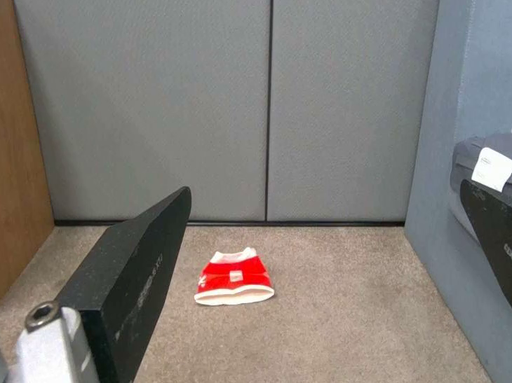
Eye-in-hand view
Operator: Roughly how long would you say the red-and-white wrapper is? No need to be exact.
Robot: 156 mm.
